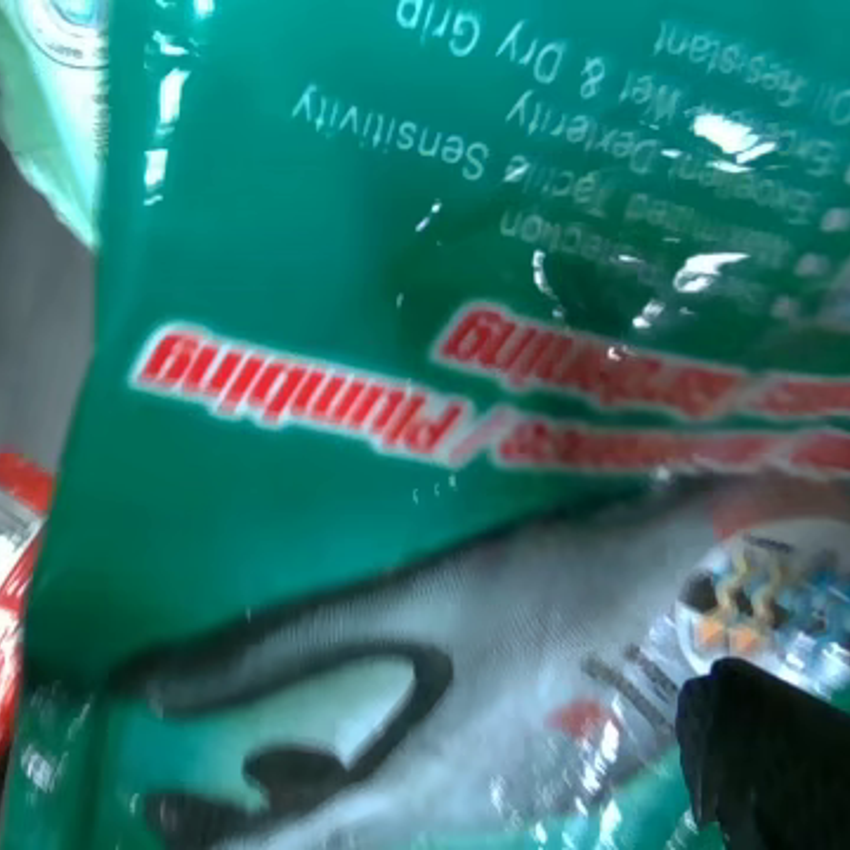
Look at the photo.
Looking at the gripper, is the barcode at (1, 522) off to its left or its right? left
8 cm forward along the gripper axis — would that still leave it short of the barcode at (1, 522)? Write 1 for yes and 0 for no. 0
